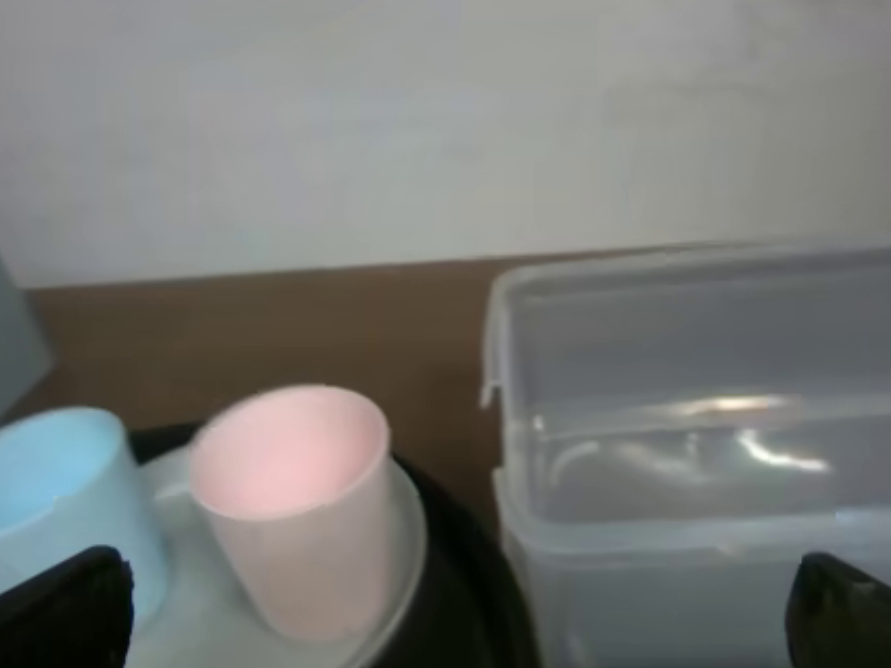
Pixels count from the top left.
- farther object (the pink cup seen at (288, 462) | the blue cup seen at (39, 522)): pink cup
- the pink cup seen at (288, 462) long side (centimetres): 10.5
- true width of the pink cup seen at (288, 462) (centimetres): 6.8
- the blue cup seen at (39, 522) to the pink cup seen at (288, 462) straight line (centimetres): 9.5
